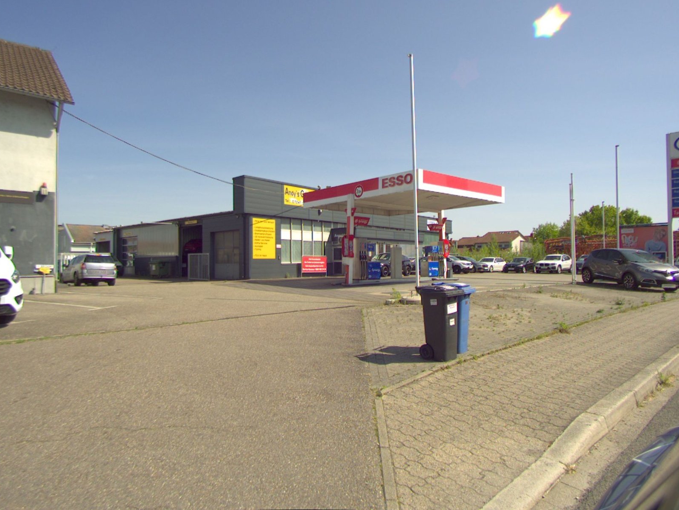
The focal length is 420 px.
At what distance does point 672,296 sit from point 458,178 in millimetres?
8691

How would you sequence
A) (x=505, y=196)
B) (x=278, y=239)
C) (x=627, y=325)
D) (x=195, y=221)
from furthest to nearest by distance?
(x=195, y=221) → (x=278, y=239) → (x=505, y=196) → (x=627, y=325)

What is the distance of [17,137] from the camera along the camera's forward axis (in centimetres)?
1325

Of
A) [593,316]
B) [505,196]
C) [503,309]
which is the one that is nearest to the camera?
[593,316]

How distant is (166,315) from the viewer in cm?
947

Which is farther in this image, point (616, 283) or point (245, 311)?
point (616, 283)

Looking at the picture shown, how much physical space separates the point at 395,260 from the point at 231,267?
10849 mm

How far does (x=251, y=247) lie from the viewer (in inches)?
997

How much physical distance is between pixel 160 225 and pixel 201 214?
6.63 m

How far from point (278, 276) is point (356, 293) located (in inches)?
492

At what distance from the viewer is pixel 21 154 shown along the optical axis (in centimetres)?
1331

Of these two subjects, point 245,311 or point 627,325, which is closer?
point 627,325

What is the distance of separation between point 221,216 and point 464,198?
49.0 ft

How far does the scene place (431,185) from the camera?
1810cm

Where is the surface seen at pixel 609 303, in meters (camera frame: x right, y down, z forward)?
(7.05, 1.22, 11.67)

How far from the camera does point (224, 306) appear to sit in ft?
36.5

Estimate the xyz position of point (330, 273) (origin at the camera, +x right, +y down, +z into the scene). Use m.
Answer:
(-0.74, 1.27, 31.21)

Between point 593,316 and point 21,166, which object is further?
point 21,166

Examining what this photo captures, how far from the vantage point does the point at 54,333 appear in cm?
712

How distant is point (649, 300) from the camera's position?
1272cm

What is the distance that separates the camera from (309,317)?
8.92 meters

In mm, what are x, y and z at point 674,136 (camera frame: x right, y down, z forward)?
(16504, -5653, 22103)

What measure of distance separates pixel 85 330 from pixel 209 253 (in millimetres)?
21006
